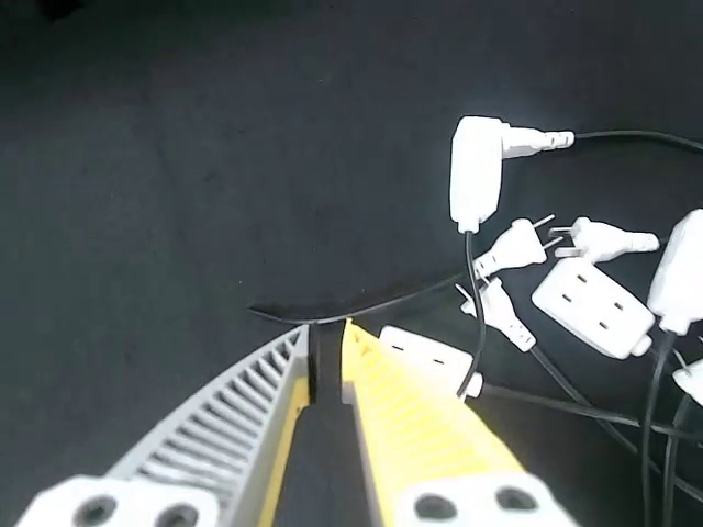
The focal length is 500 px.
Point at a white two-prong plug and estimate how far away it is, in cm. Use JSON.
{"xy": [519, 247], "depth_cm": 25.0}
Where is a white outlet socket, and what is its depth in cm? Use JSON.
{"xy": [577, 293], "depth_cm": 24.0}
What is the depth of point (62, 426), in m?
0.293
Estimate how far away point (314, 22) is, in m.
0.284
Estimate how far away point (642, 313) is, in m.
0.238
